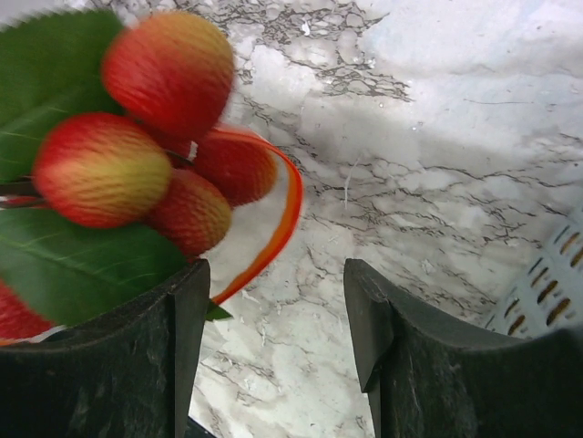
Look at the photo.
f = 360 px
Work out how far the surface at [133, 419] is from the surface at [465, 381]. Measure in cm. 6.6 cm
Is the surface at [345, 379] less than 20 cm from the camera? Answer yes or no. no
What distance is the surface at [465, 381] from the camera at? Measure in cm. 5.3 cm
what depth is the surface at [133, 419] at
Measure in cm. 7.5 cm
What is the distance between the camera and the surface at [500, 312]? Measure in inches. 9.1 in
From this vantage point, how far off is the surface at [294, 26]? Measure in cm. 26.1 cm
